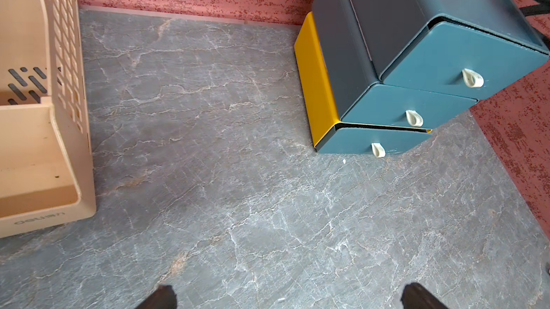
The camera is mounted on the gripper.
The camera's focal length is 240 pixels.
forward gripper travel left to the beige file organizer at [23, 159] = 0.13 metres
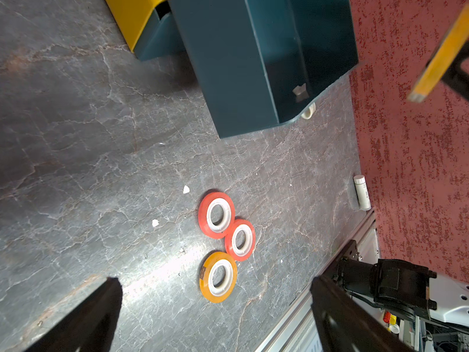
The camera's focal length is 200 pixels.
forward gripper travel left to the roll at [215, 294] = 0.09 metres
